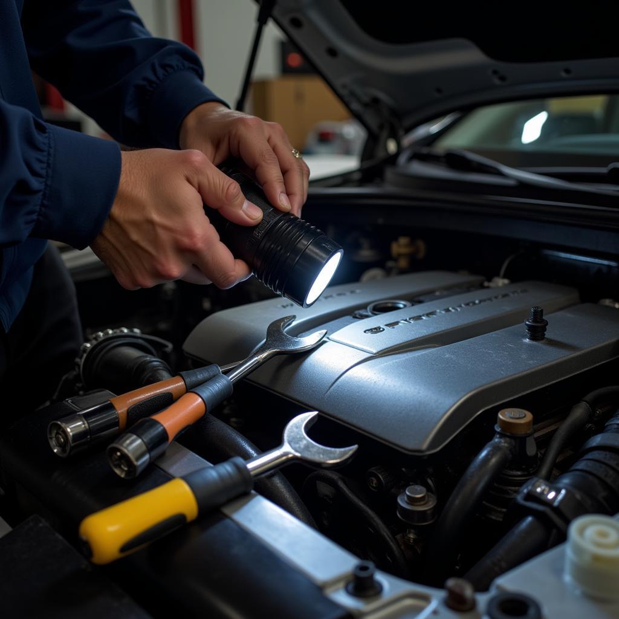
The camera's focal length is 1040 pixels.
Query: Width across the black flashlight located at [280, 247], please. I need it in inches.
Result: 2.3
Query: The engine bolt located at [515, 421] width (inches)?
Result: 1.0
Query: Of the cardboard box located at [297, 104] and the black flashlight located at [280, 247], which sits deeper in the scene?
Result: cardboard box
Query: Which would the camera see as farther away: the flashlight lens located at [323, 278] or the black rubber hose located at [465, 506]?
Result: flashlight lens
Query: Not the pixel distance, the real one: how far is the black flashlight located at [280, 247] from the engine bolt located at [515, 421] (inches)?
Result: 9.0
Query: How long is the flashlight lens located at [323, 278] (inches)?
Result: 2.1
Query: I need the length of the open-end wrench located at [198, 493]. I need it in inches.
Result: 7.5
